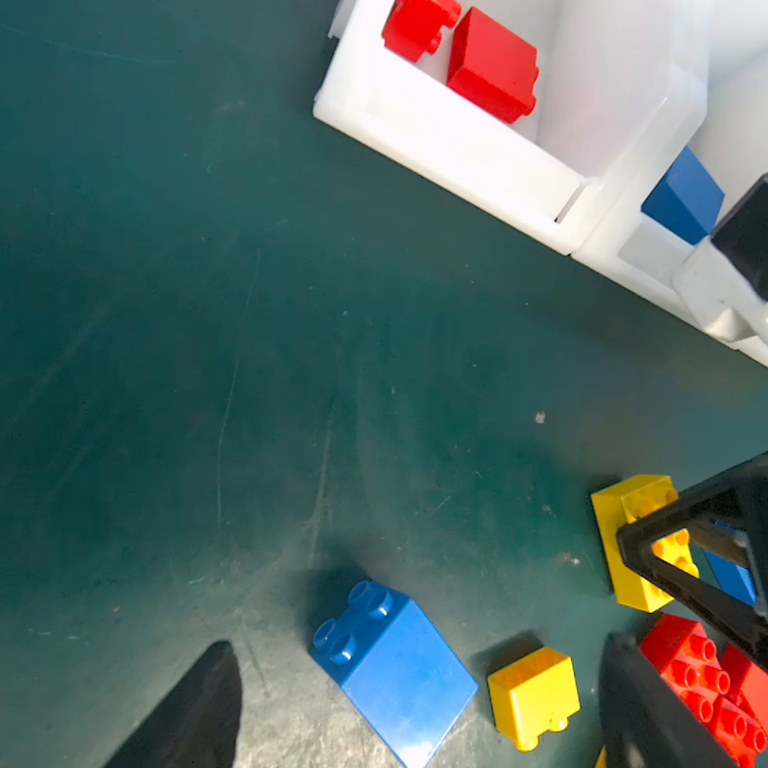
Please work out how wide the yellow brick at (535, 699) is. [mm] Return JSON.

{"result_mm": 34}

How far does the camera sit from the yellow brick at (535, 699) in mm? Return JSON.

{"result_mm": 199}

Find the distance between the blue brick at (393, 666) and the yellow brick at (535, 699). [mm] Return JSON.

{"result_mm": 74}

